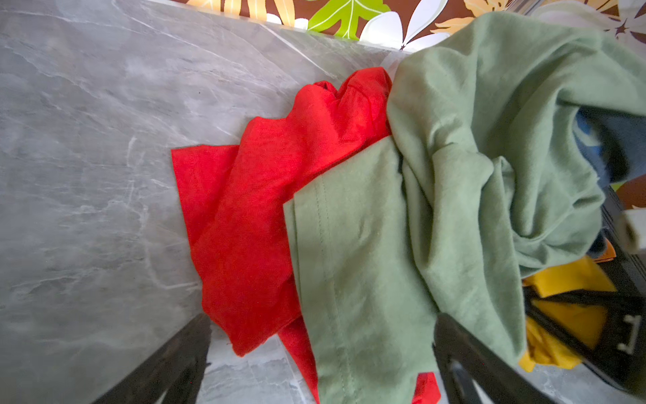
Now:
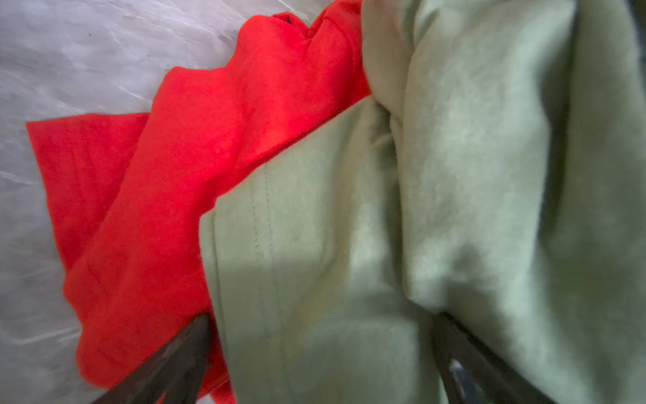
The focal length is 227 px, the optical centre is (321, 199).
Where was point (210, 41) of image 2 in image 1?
[272, 95]
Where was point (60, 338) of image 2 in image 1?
[188, 287]
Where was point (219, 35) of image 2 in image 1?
[277, 92]
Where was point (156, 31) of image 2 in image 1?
[238, 90]
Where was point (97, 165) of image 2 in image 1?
[207, 178]
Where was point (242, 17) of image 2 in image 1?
[292, 79]
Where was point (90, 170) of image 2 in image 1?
[203, 180]
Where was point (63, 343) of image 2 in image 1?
[190, 291]
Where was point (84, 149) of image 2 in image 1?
[200, 167]
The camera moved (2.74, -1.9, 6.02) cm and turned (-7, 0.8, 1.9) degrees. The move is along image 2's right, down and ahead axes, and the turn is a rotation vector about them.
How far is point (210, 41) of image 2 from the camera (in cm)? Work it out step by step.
Match in image 1: (272, 95)
Lens distortion: small, but non-square pixels can throw off triangulation
Depth ≈ 19.0 cm
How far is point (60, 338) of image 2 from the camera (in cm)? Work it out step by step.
Match in image 1: (188, 287)
Lens distortion: small, but non-square pixels can throw off triangulation
Depth ≈ 10.6 cm
